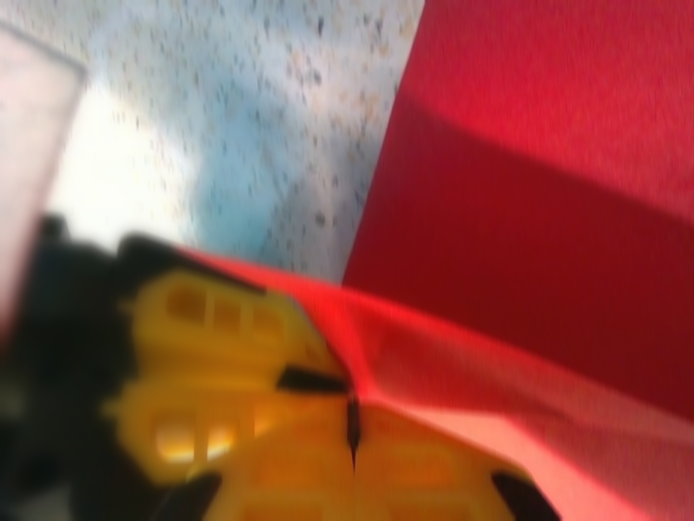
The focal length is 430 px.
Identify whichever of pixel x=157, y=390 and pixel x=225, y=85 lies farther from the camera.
Pixel x=225, y=85
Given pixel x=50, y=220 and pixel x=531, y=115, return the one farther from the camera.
Pixel x=50, y=220
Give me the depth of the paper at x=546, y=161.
8.0cm
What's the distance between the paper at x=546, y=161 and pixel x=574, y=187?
0.7cm
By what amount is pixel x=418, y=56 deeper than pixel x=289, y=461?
2.2cm
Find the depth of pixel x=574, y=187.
7.7cm
